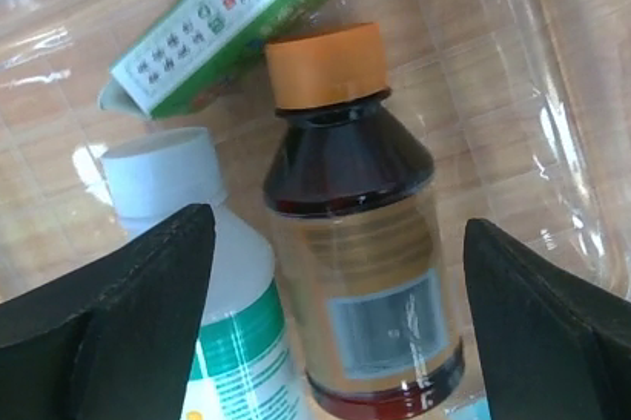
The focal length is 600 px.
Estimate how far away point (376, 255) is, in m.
0.139
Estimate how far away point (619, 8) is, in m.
0.166
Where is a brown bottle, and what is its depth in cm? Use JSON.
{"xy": [349, 195], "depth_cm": 13.7}
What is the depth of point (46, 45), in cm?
17.7
